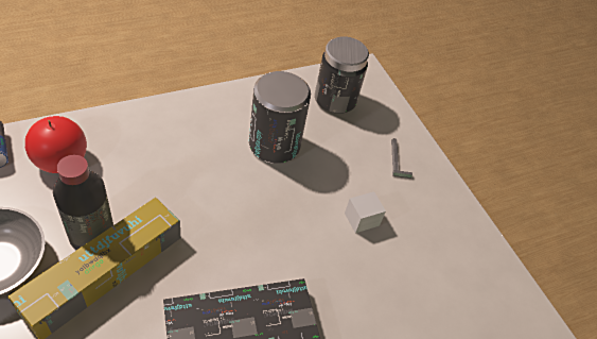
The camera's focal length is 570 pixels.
From the viewpoint of this photo, the can @ column 278, row 116 is 716 millimetres away.
Pixel column 39, row 79 sits 1853 millimetres from the camera.
The z-distance from the camera to the block @ column 365, row 212 is 719 millimetres.
From where the picture was taken, pixel column 285, row 290 is about 647 millimetres away.
The camera sees pixel column 306, row 145 at a depth of 822 millimetres.
Pixel column 29, row 248 has a depth from the camera of 657 millimetres.
Between pixel column 31, row 304 and pixel column 578, row 53, the nearer to the camera turns out to be pixel column 31, row 304.
